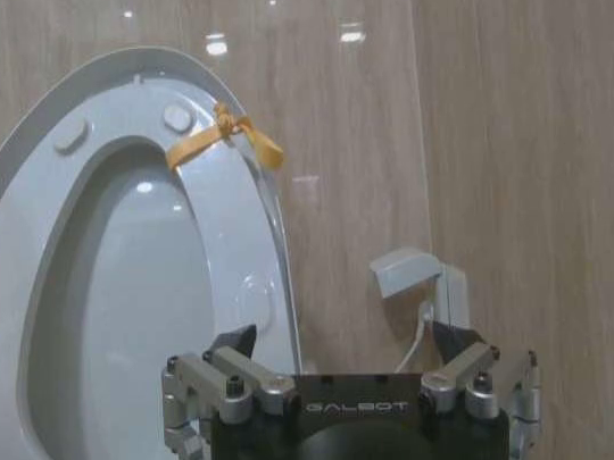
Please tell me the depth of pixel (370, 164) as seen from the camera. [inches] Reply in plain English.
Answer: Roughly 29.5 inches.
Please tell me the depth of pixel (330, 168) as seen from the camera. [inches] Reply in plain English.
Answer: Roughly 29.4 inches.
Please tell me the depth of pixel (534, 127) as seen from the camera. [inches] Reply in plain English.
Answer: Roughly 18.2 inches.
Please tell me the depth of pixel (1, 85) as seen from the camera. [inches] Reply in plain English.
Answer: Roughly 29.2 inches.
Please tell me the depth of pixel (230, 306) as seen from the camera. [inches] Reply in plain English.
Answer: Roughly 15.8 inches.
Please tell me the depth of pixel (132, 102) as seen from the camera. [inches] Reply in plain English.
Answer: Roughly 18.7 inches.
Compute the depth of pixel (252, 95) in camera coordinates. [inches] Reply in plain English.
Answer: It's roughly 29.7 inches from the lens.
